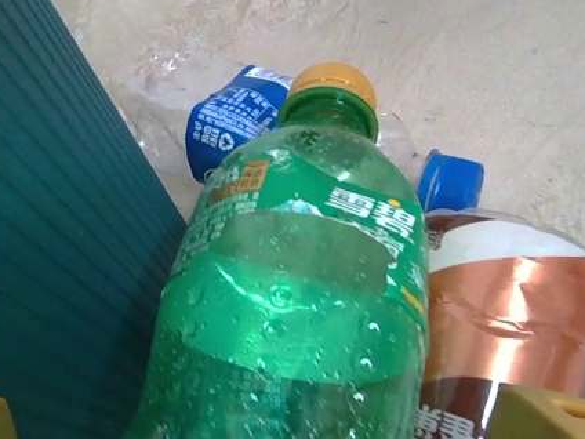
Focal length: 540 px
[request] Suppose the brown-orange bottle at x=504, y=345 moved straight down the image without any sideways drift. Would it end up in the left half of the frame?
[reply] no
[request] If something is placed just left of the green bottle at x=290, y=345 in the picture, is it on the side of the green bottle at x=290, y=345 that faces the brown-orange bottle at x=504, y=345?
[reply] no
